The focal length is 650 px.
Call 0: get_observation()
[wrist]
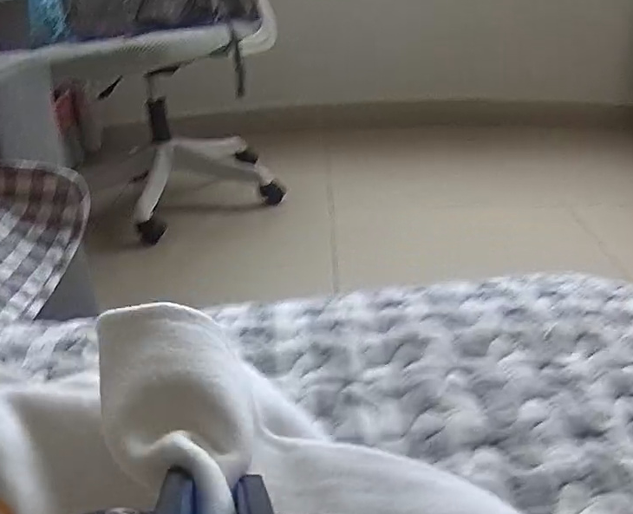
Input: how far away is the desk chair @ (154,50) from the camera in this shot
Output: Approximately 1.30 metres.
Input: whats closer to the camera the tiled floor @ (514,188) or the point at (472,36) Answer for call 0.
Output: The tiled floor @ (514,188).
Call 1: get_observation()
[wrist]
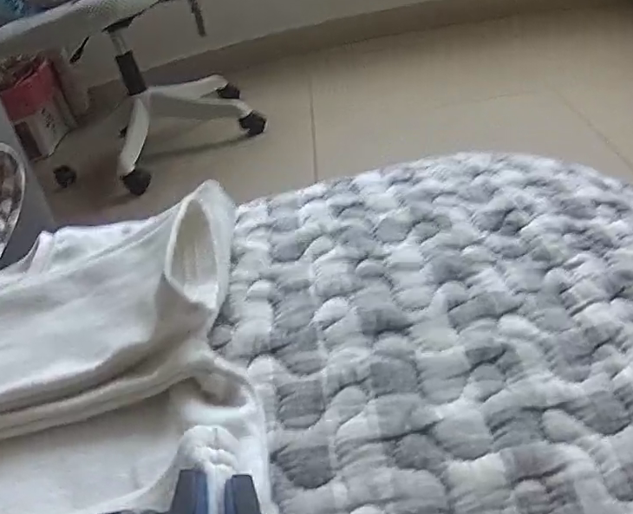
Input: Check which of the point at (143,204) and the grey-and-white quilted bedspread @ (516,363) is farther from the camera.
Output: The point at (143,204).
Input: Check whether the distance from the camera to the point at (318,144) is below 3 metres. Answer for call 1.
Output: Yep.
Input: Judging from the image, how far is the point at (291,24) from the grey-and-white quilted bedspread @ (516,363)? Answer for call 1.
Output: Approximately 2.09 metres.
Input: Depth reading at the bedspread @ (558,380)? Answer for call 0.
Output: Approximately 0.28 metres.
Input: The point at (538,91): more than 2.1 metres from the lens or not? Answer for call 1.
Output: Nope.
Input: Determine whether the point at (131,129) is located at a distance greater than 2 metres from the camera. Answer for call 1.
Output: Nope.
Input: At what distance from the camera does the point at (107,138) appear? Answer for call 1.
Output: Approximately 1.86 metres.
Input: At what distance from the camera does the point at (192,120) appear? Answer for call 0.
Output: Approximately 2.18 metres.
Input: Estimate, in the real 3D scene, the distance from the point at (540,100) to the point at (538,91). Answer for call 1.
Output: Approximately 0.06 metres.
